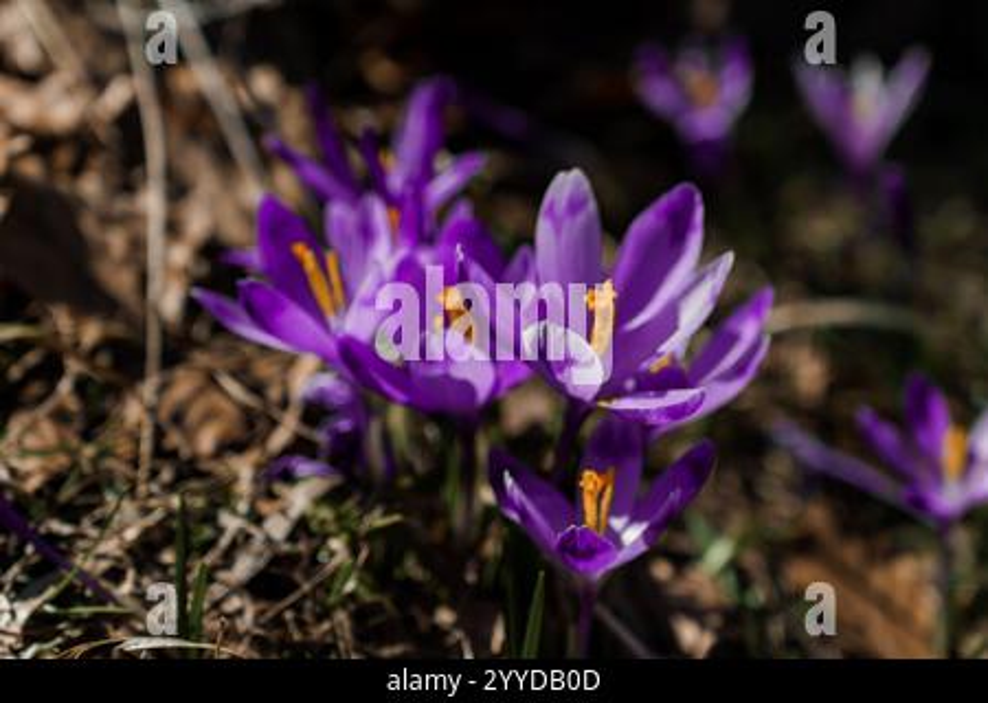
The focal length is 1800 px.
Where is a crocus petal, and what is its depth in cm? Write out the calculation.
Position in the image: (659, 251)
Edge pixels: (622, 319), (692, 185)
Size in the image = √((692 − 622)² + (319 − 185)²) = 151 px
Physical size ≈ 3.2 cm
Depth = focal length × physical size ÷ size in the image = 1800 × 3.2 ÷ 151 = 38.1 cm
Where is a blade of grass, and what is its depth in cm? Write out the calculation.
Position in the image: (183, 570)
Edge pixels: (181, 495), (183, 638)
Size in the image = √((183 − 181)² + (638 − 495)²) = 143 px
Physical size ≈ 3.0 cm
Depth = focal length × physical size ÷ size in the image = 1800 × 3.0 ÷ 143 = 37.8 cm
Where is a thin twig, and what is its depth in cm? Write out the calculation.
Position in the image: (841, 315)
Edge pixels: (771, 315), (914, 317)
Size in the image = √((914 − 771)² + (317 − 315)²) = 143 px
Physical size ≈ 4.5 cm
Depth = focal length × physical size ÷ size in the image = 1800 × 4.5 ÷ 143 = 56.6 cm
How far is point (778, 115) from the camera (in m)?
0.754
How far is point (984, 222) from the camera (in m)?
0.699
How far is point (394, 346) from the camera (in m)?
0.371
